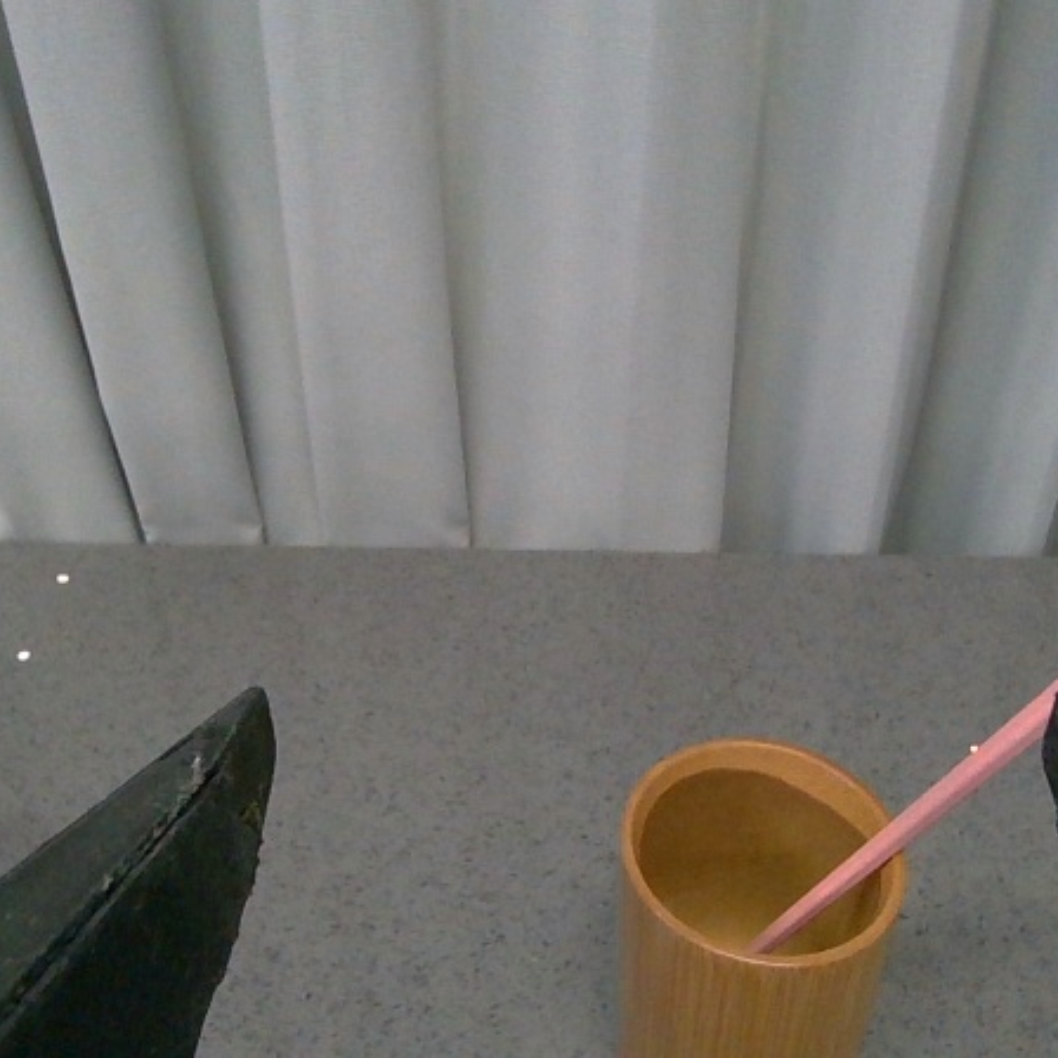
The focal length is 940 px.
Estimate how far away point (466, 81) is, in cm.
51.5
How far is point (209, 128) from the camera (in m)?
0.53
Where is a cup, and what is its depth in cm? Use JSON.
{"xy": [738, 823], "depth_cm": 32.0}
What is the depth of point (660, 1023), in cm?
27.8
